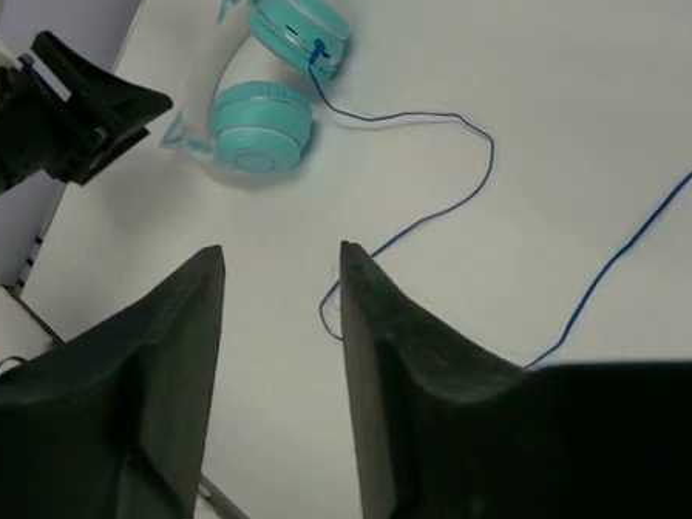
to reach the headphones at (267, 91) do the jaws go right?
No
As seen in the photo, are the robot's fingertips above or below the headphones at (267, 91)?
Below
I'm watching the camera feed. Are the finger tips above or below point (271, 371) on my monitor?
Above
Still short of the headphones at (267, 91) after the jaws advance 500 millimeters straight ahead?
No
